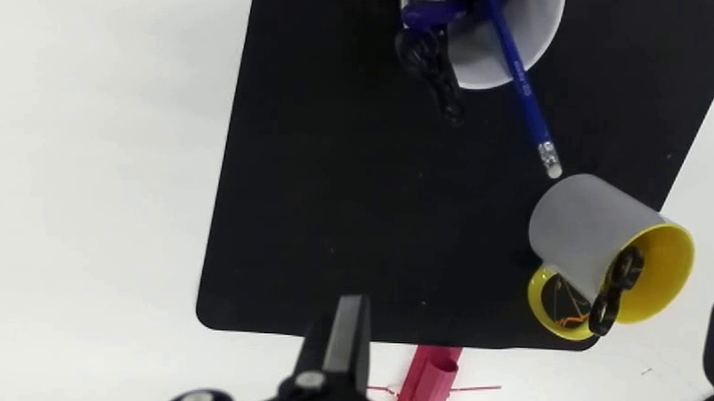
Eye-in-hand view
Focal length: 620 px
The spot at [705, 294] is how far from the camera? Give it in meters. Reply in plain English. The camera is 0.584 m from the spot at [705, 294].
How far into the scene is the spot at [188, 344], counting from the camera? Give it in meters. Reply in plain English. Close to 0.461 m.
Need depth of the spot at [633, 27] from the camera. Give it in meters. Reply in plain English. Roughly 0.449 m from the viewpoint.
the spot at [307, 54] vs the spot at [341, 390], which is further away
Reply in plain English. The spot at [307, 54] is the farther one.
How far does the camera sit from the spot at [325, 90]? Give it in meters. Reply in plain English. That's 0.413 m.
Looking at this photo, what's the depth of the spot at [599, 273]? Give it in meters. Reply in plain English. I'd say 0.410 m.
